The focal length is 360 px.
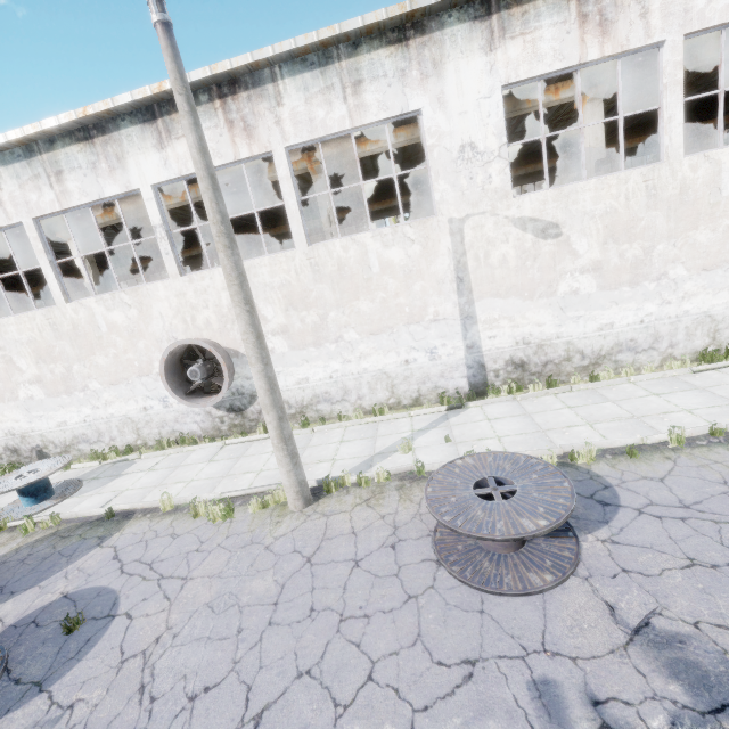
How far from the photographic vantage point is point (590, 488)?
246 inches

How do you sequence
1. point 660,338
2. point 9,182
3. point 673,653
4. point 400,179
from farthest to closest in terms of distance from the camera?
point 400,179 → point 9,182 → point 660,338 → point 673,653

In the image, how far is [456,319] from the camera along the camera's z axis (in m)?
10.6

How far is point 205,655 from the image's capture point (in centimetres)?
475

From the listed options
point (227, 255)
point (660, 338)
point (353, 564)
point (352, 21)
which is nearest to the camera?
point (353, 564)

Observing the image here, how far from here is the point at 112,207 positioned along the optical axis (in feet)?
44.9

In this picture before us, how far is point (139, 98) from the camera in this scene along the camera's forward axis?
956cm

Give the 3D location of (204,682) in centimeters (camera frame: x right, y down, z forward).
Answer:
(-193, 385, 440)

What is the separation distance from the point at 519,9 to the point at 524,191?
3503 cm

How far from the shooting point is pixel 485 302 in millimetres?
10414

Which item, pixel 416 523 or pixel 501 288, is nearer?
pixel 416 523

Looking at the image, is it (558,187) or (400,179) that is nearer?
(558,187)

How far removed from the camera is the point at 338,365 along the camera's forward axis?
37.2 feet

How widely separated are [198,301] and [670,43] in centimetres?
1372

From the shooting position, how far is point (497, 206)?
32.0 feet

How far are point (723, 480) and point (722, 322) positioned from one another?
6.51 m

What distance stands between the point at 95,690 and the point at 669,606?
6997 millimetres

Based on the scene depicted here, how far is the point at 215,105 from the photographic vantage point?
32.1 feet

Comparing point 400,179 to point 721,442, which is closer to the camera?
point 721,442

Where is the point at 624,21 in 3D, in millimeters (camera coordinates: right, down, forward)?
(6047, -7979, 8469)

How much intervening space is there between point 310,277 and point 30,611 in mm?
9125

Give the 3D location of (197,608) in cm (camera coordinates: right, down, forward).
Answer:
(-253, 370, 552)

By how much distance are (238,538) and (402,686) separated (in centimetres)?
415
